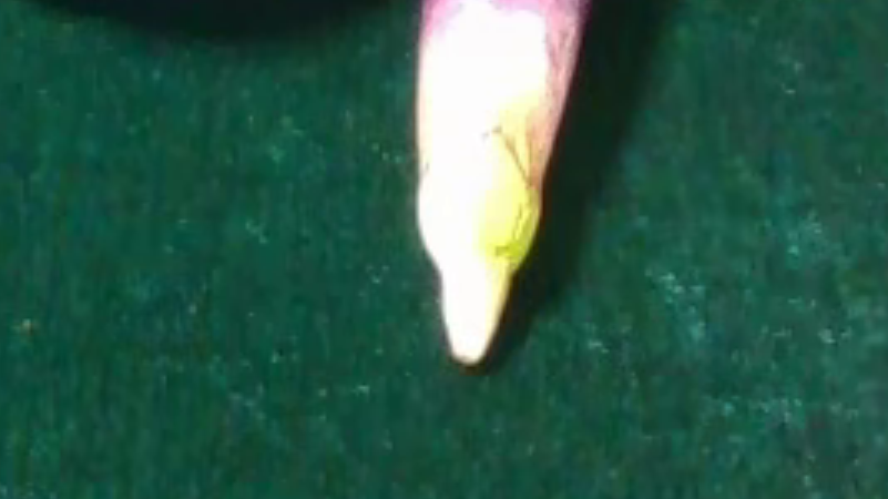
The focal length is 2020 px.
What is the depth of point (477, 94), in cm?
46.1
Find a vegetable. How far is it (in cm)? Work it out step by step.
Pixel: (513, 21)
Endpoints: (421, 33), (572, 73)
Size in pixels = sqrt((572 - 421)**2 + (73 - 33)**2) = 156 px
True size ~ 3.6 cm
Depth = focal length * true size / size in pixels = 2020 * 3.6 / 156 = 46.6 cm
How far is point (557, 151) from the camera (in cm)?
48.7
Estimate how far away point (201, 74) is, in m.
0.50
